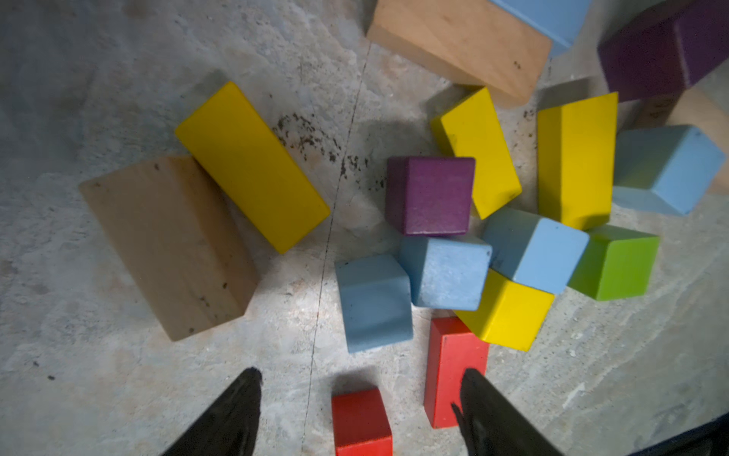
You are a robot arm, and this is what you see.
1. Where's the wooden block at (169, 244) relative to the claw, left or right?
left
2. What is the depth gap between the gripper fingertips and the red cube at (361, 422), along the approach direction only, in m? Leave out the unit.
0.016
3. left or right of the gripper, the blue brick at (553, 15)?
right
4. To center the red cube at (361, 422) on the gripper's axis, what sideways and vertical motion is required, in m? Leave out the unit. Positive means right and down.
(0.001, 0.057)
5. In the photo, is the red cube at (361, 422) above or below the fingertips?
below
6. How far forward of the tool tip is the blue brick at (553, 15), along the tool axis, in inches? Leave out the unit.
2.7
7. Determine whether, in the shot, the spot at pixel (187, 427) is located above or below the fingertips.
below
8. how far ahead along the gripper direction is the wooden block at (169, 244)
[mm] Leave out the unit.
15
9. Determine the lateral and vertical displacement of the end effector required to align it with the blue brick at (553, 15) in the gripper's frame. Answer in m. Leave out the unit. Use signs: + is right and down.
(0.079, -0.115)
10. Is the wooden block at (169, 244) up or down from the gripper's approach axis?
up
